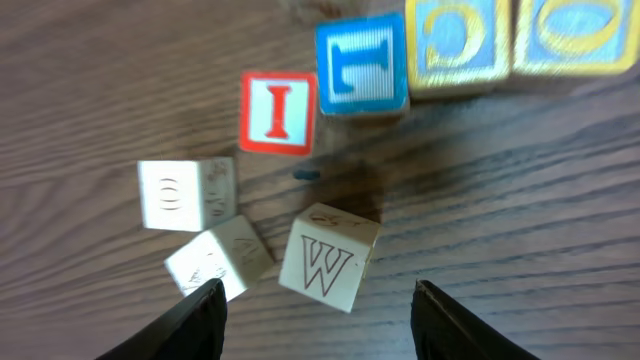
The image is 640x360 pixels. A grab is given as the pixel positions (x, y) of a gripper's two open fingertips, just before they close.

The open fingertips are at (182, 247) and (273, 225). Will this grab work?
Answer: Yes

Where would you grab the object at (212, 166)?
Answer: [[172, 234], [257, 201]]

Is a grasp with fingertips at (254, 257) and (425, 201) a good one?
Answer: No

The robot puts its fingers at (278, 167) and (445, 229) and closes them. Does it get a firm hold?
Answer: No

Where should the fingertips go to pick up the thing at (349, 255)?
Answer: [[283, 225], [396, 267]]

